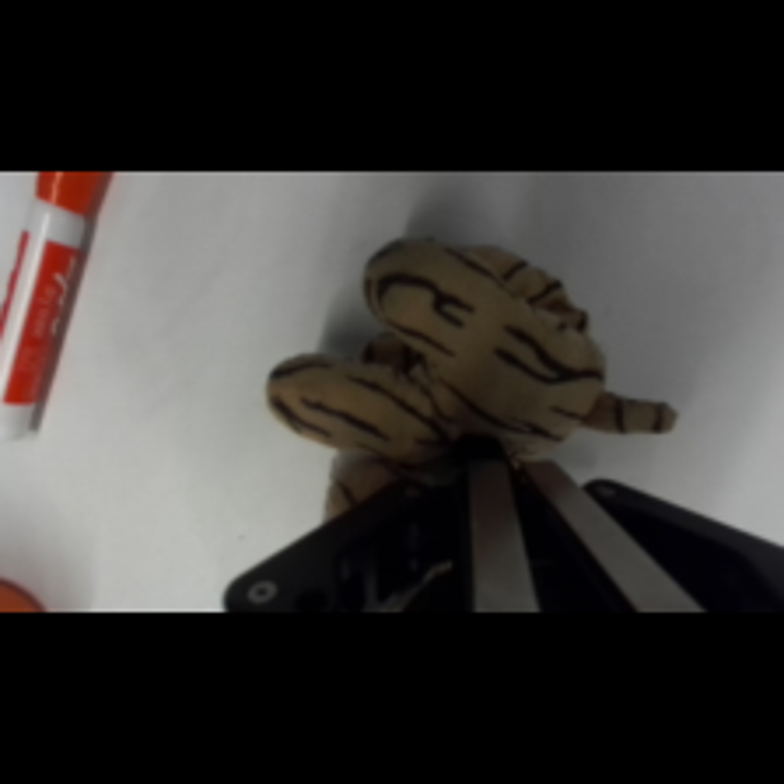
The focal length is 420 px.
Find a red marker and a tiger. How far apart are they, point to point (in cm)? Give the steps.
Red marker: pixel (50, 246), depth ≈ 15.2 cm
Tiger: pixel (474, 341), depth ≈ 11.6 cm
Offset across the image ≈ 15.0 cm
Depth offset = 15.2 − 11.6 = 3.6 cm
Distance = √(offset across the image² + depth offset²) = √(15.0² + 3.6²) = 15.4 cm
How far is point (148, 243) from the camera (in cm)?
16.4
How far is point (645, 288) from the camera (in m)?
0.17
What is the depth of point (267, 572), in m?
0.08
